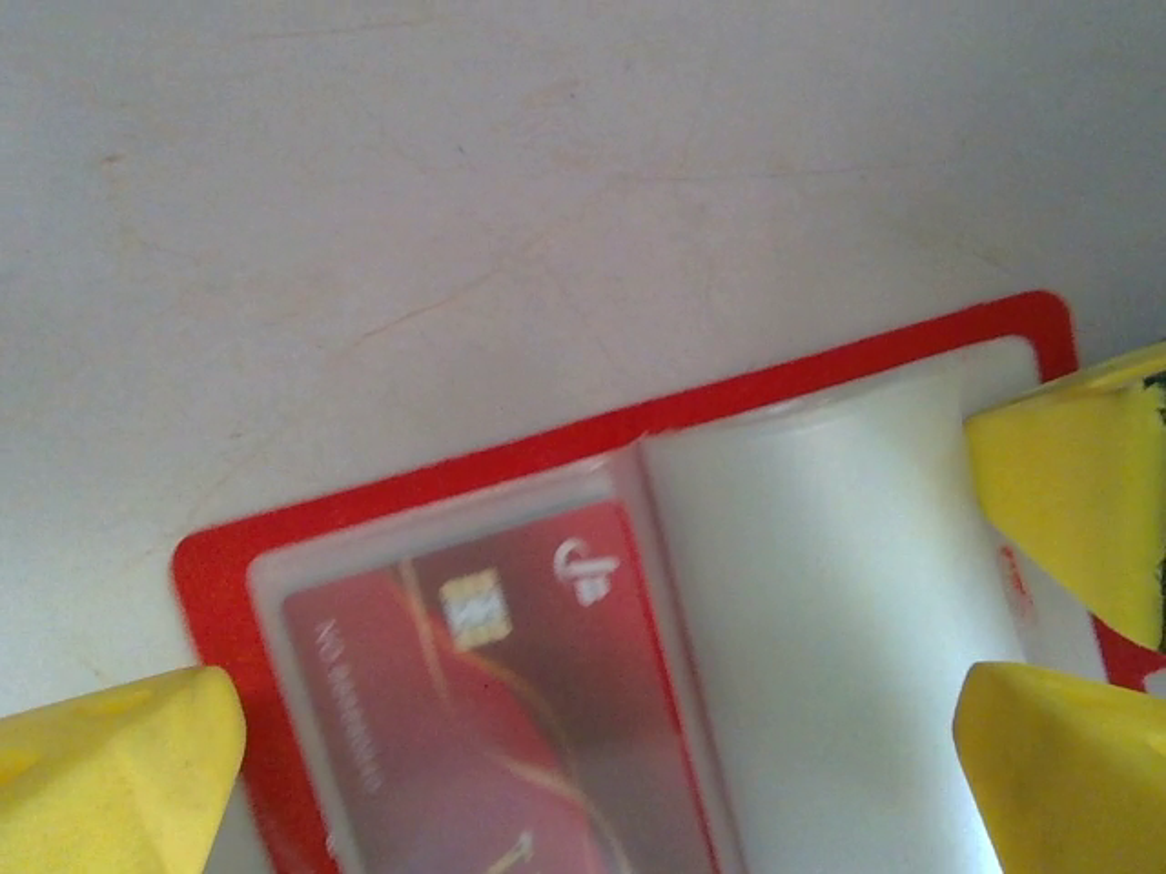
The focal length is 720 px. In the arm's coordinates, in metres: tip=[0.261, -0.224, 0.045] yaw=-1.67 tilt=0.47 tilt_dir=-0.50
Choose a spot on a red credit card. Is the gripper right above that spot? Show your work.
Red credit card: at (487, 683)
Going straight down, the gripper lands at: (563, 639)
Gap right in the picture ≈ -0.012 m
Gap up in the picture ≈ -0.006 m
Picture right, in the arm's axes = (cos(yaw), sin(yaw)) = (cos(-1.67), sin(-1.67)) = (-0.099, -0.995)
Picture up, in the arm's axes = (-sin(yaw), cos(yaw)) = (0.995, -0.099)
Move = gap right × picture right + gap up × picture up = -0.012 × (-0.099, -0.995) + (-0.006) × (0.995, -0.099) = (-0.005, 0.013) m
Target = tip + move = (0.261, -0.224) + (-0.005, 0.013) = (0.256, -0.211) m
Distance to move = √((-0.005)² + 0.013²) = 0.014 m
Lined up (within 0.02 m)? 0.014 < 0.02, so yes
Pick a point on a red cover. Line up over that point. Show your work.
Red cover: at (212, 559)
Going straight down, the gripper lands at: (563, 639)
Gap right in the picture ≈ -0.055 m
Gap up in the picture ≈ 0.016 m
Picture right, in the arm's axes = (cos(yaw), sin(yaw)) = (cos(-1.67), sin(-1.67)) = (-0.099, -0.995)
Picture up, in the arm's axes = (-sin(yaw), cos(yaw)) = (0.995, -0.099)
Move = gap right × picture right + gap up × picture up = -0.055 × (-0.099, -0.995) + 0.016 × (0.995, -0.099) = (0.021, 0.053) m
Target = tip + move = (0.261, -0.224) + (0.021, 0.053) = (0.282, -0.171) m
Distance to move = √(0.021² + 0.053²) = 0.057 m
Lined up already (within 0.02 m)? 0.057 ≥ 0.02, so no
